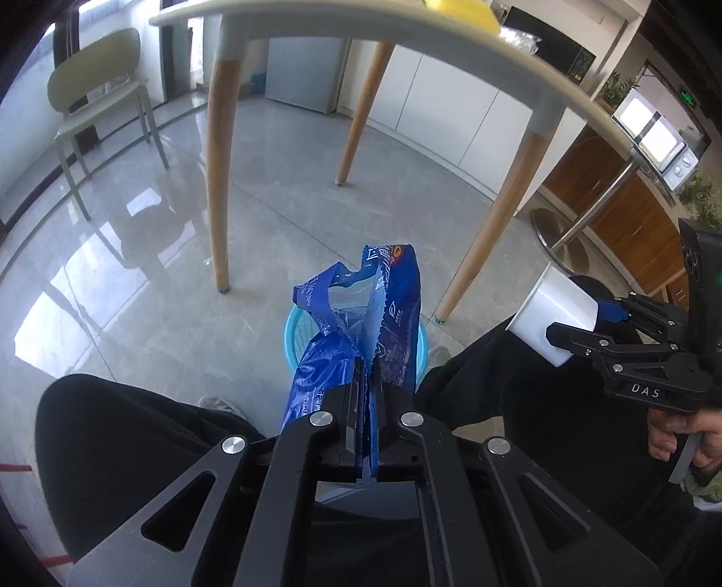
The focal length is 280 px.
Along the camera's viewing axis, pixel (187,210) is 85.0 centimetres out.
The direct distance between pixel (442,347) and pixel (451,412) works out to 28.4 centimetres.
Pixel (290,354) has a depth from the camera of 45.6 centimetres.
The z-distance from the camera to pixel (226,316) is 71.1 centimetres.
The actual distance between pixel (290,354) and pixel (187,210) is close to 79.5 centimetres.
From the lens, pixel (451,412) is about 49.8 centimetres away.
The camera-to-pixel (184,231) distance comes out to 80.6 centimetres.
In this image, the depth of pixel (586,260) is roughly 128.2 centimetres.
